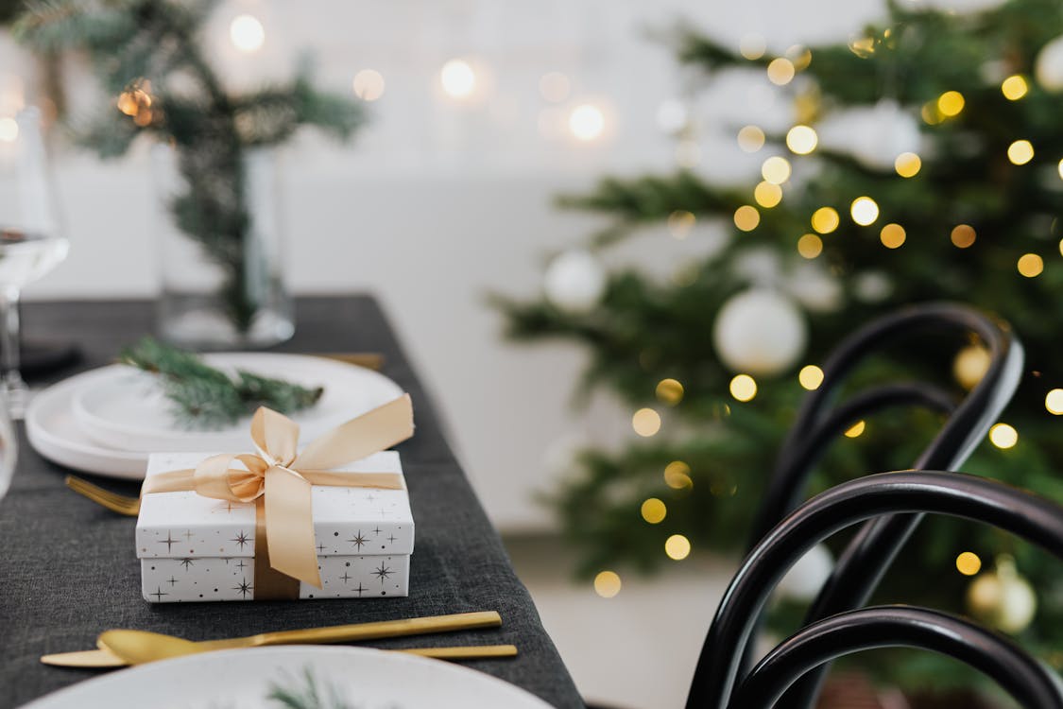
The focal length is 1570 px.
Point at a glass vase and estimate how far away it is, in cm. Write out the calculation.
Pixel: (220, 249)
Endpoints: (210, 151), (231, 347)
Span in the image = √((231 − 210)² + (347 − 151)²) = 197 px
Physical span ≈ 17.2 cm
Depth = focal length × physical span ÷ span in the image = 1570 × 17.2 ÷ 197 = 137.1 cm
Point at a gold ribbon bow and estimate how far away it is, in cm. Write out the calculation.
Pixel: (295, 477)
Endpoints: (142, 492), (411, 433)
Span in the image = √((411 − 142)² + (492 − 433)²) = 275 px
Physical span ≈ 15.0 cm
Depth = focal length × physical span ÷ span in the image = 1570 × 15.0 ÷ 275 = 85.6 cm
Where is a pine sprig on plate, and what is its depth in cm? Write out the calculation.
Pixel: (214, 386)
Endpoints: (118, 358), (312, 405)
Span in the image = √((312 − 118)² + (405 − 358)²) = 200 px
Physical span ≈ 13.1 cm
Depth = focal length × physical span ÷ span in the image = 1570 × 13.1 ÷ 200 = 102.8 cm
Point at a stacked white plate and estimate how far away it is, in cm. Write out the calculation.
Pixel: (150, 422)
Endpoints: (28, 432), (396, 384)
Span in the image = √((396 − 28)² + (432 − 384)²) = 371 px
Physical span ≈ 25.0 cm
Depth = focal length × physical span ÷ span in the image = 1570 × 25.0 ÷ 371 = 105.8 cm
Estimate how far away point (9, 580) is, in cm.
84.9
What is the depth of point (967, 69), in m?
1.746
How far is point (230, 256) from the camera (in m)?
1.370
